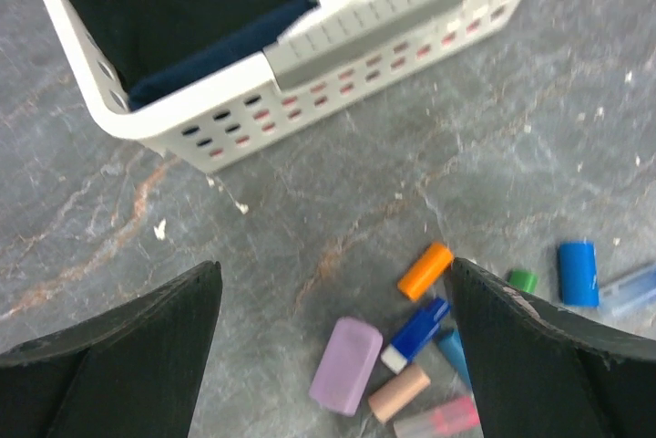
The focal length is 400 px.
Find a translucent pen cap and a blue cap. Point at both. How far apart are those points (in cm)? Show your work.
Translucent pen cap: pixel (451, 419), depth ≈ 18.3 cm
Blue cap: pixel (579, 289), depth ≈ 18.5 cm
Difference across the image ≈ 8.6 cm
Depth difference = 18.5 - 18.3 = 0.2 cm
Total distance = √(difference across the image² + depth difference²) = √(8.6² + 0.2²) = 8.6 cm
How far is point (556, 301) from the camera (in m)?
0.197
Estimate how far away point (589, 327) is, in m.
0.085
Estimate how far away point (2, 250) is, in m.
0.223
